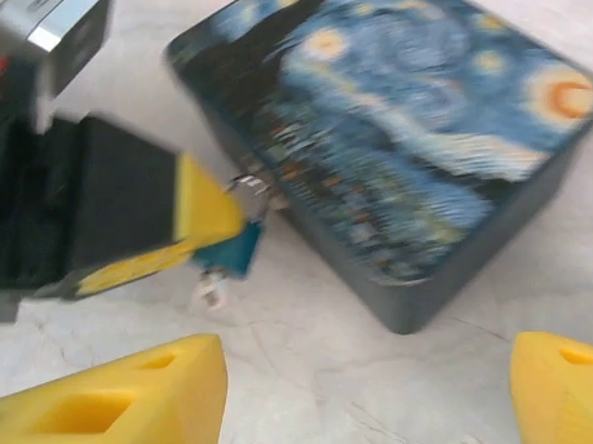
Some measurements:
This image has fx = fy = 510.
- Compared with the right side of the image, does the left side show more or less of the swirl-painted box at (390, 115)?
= less
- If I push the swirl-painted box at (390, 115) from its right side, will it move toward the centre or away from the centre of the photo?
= toward the centre
